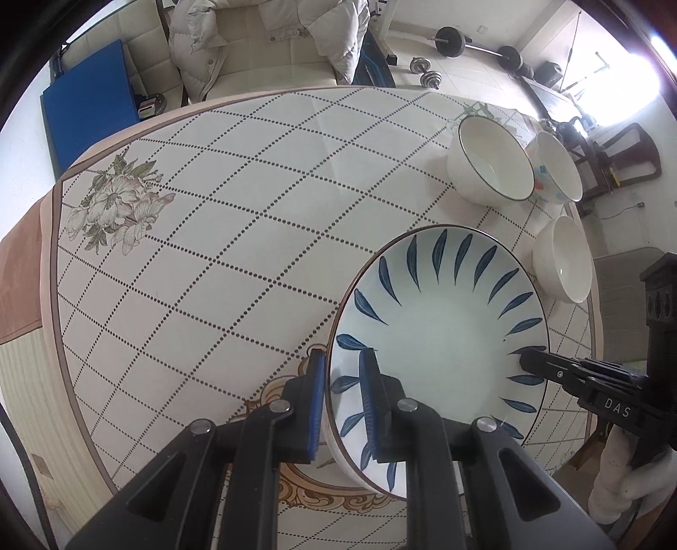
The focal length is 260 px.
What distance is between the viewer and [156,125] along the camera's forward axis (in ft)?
0.727

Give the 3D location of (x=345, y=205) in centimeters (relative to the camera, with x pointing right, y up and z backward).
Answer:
(0.6, 7.9, -24.0)

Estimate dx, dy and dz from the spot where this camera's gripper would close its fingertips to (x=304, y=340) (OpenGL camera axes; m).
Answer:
(-0.030, -0.011, -0.091)

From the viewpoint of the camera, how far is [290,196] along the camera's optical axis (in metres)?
0.233

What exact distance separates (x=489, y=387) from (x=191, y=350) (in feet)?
0.801

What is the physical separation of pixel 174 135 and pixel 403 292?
1.003 feet

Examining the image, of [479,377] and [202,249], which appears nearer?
[479,377]

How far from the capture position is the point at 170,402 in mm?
196

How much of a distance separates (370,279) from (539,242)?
0.850 ft

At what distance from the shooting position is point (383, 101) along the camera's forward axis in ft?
0.862

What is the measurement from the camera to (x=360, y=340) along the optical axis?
12.6 centimetres

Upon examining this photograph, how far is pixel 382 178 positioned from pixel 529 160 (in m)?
0.186

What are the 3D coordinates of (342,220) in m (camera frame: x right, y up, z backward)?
(0.003, 0.063, -0.238)

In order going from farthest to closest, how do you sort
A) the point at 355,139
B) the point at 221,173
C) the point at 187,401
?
the point at 355,139
the point at 221,173
the point at 187,401

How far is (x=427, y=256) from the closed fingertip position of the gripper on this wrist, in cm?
7.1

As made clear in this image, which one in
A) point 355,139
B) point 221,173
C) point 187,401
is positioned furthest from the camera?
point 355,139

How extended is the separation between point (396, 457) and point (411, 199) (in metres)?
0.243

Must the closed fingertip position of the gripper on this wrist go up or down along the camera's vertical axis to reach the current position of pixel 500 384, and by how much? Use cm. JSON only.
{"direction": "down", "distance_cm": 3.1}

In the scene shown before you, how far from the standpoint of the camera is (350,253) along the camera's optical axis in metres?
0.236

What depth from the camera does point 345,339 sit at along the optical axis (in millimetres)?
121

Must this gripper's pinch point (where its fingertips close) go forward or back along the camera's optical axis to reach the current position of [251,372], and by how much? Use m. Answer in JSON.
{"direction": "forward", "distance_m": 0.082}

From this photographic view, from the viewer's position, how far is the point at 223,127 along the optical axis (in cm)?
23.1

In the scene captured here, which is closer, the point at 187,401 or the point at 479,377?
the point at 479,377

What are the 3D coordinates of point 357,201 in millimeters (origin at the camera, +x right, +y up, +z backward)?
(17, 84, -242)

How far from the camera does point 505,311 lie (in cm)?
14.7

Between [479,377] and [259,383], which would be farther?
[259,383]
